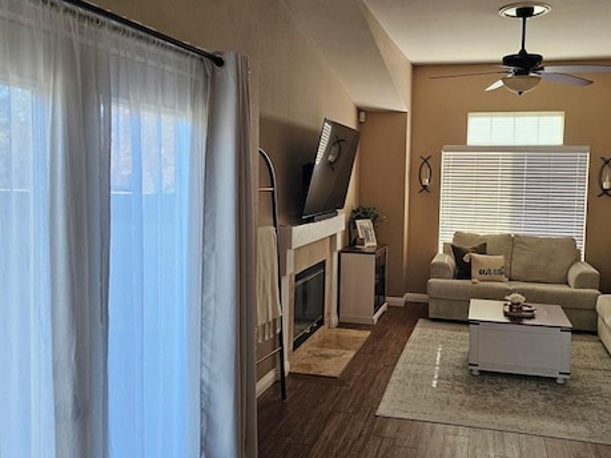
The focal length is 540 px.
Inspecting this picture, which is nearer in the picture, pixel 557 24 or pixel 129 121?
pixel 129 121

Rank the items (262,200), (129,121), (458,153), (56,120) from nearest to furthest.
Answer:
(56,120) → (129,121) → (262,200) → (458,153)

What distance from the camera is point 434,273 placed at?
19.6 ft

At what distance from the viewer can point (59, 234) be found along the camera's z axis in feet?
5.61

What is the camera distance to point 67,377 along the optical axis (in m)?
1.76

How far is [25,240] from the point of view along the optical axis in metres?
1.65

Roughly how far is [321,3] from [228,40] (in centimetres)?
130

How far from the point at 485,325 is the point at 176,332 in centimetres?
269

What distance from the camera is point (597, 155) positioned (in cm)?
612

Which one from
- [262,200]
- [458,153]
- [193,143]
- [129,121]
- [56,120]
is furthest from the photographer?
[458,153]

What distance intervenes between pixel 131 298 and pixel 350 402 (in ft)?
7.29

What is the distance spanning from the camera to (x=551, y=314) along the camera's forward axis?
4.39 meters

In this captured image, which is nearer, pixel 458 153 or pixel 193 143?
pixel 193 143

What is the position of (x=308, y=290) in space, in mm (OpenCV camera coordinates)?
(31, 580, 5128)

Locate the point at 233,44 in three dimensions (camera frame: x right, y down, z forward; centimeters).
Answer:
(-43, -112, 328)

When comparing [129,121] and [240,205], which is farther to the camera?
[240,205]

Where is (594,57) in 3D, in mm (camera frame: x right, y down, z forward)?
(3283, -1946, 5843)

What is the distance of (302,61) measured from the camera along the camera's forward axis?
4638 mm

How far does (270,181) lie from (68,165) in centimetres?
238

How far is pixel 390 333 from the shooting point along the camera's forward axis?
553cm

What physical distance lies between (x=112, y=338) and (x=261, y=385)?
2.15 metres

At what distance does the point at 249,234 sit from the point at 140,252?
593 mm

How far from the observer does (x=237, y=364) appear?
2496 millimetres
